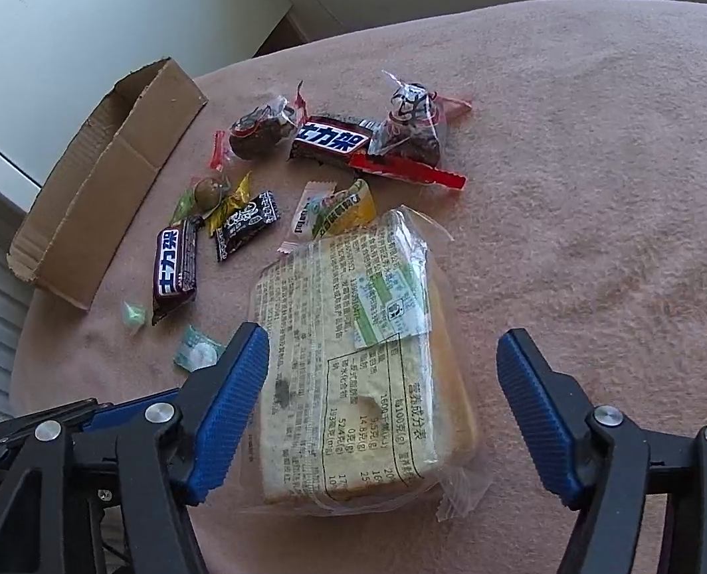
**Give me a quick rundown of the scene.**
A clear-wrapped bread pack lies on a pinkish fuzzy cloth, with two blue-padded gripper fingers in the foreground. Assorted wrapped candies and snack bars are scattered behind it and to its left. An open cardboard box sits at the upper left.

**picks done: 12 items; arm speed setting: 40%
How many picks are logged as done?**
12 items have been picked.

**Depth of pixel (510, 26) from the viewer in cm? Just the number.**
22

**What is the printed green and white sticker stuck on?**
It's on the clear wrapping of the bread pack.

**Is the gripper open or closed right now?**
Open, jaws apart

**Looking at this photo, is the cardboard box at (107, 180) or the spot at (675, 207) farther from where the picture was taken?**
cardboard box

